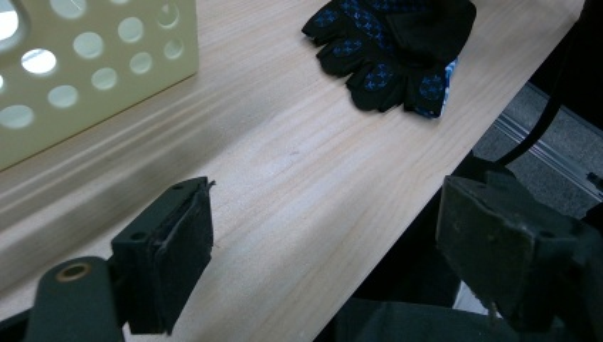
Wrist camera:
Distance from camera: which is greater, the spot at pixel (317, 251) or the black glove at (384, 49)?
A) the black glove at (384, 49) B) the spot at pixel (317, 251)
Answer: A)
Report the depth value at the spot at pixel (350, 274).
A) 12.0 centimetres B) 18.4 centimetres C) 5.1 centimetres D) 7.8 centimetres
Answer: A)
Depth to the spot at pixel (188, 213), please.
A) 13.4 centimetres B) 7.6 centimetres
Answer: B)
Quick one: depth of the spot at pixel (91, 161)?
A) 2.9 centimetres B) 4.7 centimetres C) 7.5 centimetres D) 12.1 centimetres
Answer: D)
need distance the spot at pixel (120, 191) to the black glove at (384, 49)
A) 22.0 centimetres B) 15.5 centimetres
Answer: B)
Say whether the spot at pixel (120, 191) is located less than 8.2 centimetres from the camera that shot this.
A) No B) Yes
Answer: A)
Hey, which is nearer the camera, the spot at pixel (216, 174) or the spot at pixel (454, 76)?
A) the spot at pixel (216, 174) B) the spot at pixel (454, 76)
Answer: A)
